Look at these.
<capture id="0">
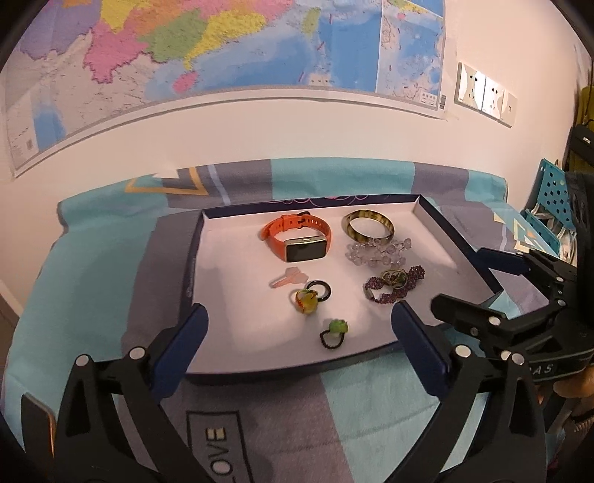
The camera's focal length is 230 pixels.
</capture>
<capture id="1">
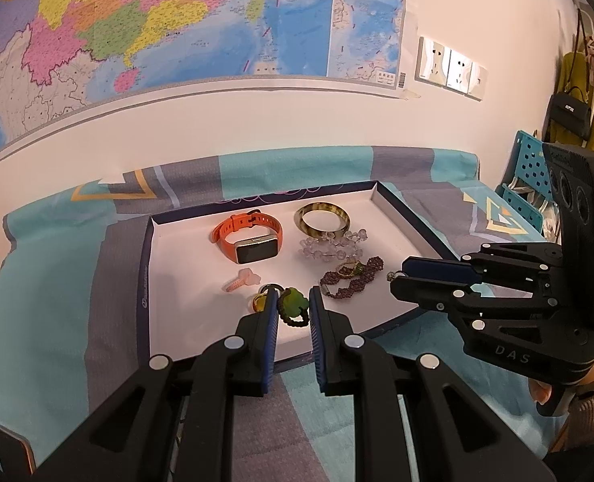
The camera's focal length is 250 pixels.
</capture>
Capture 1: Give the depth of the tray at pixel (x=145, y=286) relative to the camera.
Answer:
18.1 centimetres
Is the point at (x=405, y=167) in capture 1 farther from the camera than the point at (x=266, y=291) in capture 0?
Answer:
yes
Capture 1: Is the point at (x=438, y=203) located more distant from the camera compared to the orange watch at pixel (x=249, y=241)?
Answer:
yes
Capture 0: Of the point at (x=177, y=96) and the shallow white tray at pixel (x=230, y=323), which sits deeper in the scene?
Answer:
the point at (x=177, y=96)
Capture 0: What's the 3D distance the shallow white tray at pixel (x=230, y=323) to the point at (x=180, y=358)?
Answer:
10.1 centimetres
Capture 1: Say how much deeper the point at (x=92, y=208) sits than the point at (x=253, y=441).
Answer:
14.8 centimetres
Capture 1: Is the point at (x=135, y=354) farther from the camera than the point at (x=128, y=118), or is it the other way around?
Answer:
the point at (x=128, y=118)
